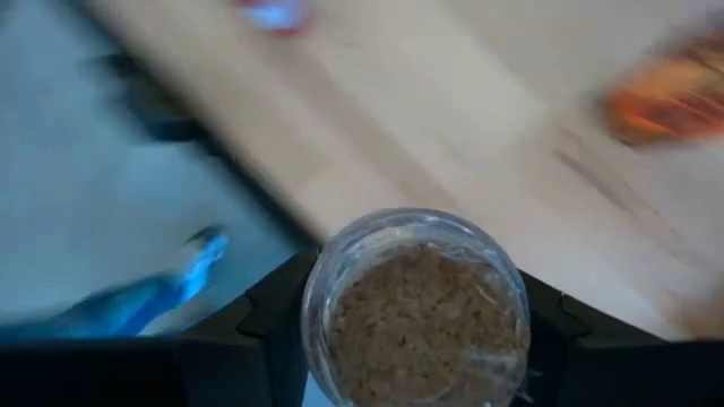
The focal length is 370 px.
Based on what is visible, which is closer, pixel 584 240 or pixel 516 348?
pixel 516 348

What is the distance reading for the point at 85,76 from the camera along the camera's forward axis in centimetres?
35.1

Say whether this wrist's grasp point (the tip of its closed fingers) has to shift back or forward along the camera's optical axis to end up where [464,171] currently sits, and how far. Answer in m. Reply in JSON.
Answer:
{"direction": "forward", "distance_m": 0.172}

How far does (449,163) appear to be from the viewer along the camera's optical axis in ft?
0.928

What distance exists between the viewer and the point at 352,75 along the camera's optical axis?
0.292m

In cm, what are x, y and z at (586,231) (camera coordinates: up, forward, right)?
(-2.2, 26.7, 16.6)

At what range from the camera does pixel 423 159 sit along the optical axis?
0.287 meters

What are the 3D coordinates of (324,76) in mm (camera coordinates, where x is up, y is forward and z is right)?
(101, 296, -29)

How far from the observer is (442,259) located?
2.67 inches

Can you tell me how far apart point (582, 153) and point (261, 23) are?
10.59 inches

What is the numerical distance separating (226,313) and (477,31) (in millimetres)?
273

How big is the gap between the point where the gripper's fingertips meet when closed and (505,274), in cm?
4.3

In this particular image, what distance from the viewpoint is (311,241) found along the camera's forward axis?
1.028 ft

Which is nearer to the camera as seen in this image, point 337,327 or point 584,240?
point 337,327

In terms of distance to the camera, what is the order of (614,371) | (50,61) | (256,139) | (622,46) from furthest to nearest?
(50,61) → (256,139) → (622,46) → (614,371)

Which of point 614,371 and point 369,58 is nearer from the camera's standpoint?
point 614,371

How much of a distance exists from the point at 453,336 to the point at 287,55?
0.938ft

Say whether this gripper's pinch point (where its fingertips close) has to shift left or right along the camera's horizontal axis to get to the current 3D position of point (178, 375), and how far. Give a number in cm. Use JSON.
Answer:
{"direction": "left", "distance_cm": 2.8}

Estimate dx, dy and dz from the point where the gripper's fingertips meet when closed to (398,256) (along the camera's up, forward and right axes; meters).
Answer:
(0.008, -0.041, -0.003)

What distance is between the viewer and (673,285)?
25.9 centimetres

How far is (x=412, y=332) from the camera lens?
2.59 inches

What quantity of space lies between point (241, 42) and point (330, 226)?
0.173m

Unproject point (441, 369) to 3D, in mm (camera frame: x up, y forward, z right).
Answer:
(-30, 65, 14)

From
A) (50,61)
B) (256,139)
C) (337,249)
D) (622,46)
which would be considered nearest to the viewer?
(337,249)

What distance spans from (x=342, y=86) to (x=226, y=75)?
0.104 metres

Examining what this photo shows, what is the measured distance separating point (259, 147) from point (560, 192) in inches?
9.48

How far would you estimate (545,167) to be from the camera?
0.269 meters
